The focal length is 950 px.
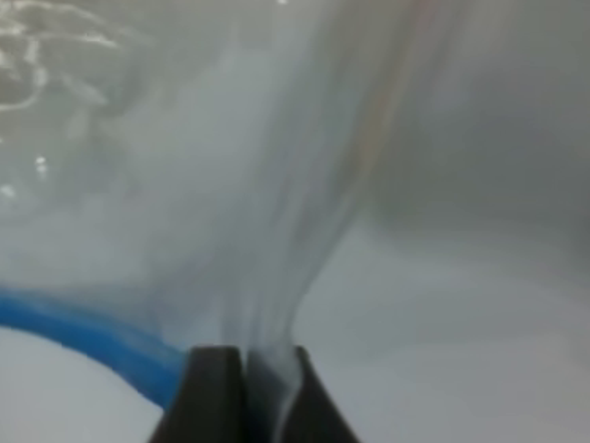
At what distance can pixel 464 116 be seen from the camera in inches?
5.36

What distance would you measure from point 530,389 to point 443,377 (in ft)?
0.047

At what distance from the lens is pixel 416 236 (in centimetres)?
14.6

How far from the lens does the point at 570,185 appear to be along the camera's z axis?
4.98 inches

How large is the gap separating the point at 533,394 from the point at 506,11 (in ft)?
0.171

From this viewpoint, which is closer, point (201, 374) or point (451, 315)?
point (201, 374)

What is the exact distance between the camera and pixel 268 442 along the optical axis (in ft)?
0.328

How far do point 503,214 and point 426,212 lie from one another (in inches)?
0.53

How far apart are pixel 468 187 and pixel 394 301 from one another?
0.95 inches

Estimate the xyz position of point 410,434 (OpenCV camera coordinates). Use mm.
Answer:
(18, 33, 155)

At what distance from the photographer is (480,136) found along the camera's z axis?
5.29 inches

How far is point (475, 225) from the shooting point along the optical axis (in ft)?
0.451

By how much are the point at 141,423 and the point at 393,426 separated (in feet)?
0.268

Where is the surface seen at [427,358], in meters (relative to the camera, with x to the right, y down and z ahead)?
(0.020, 0.021, 0.148)

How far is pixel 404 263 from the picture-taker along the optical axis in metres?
0.149

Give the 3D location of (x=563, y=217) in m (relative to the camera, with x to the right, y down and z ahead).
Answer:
(0.035, -0.001, 0.128)

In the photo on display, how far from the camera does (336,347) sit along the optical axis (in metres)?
0.165

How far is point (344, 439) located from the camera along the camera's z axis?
0.312 ft

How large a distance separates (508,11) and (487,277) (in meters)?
0.037

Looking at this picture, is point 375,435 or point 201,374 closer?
point 201,374
